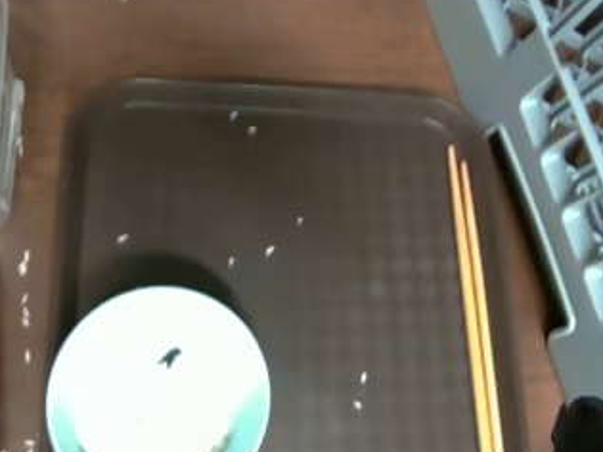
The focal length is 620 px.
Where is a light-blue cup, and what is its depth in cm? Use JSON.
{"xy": [171, 309], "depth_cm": 36.6}
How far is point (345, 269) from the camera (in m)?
0.424
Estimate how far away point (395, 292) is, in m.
0.424
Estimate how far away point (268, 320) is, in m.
0.405
